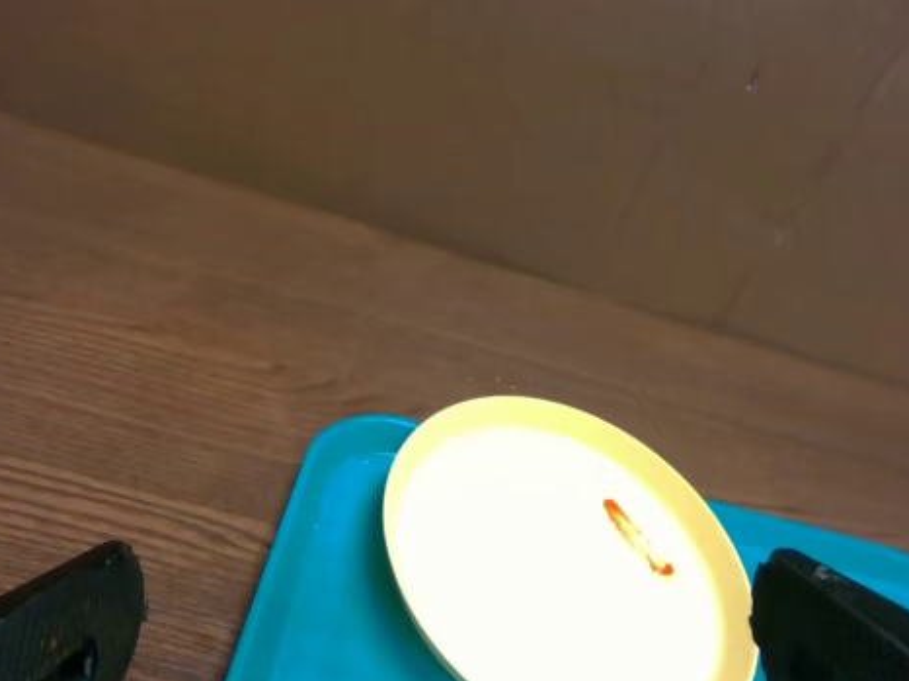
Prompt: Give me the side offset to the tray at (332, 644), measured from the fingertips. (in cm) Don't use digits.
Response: Left five centimetres

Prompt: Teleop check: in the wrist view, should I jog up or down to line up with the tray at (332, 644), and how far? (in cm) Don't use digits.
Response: Down fourteen centimetres

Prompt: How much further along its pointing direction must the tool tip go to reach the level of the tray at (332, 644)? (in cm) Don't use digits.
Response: Ten centimetres

